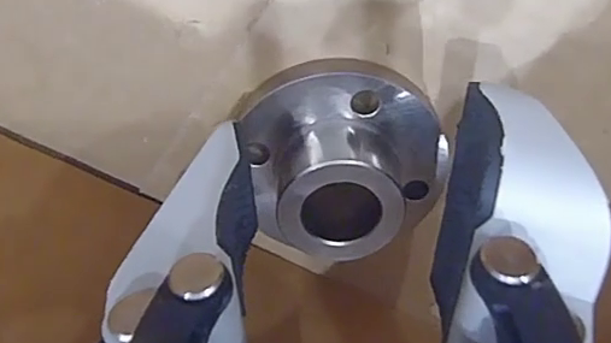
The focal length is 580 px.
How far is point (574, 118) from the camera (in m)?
0.149
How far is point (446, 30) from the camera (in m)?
0.134
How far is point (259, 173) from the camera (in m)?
0.132
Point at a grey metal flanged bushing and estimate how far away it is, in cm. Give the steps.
Pixel: (346, 147)
Opposite edges: (327, 60), (368, 254)
Span in the image = sqrt((368 - 327)^2 + (254 - 60)^2) = 198 px
Physical span ≈ 4.6 cm
Depth = focal length * physical span / span in the image = 580 * 4.6 / 198 = 13.5 cm
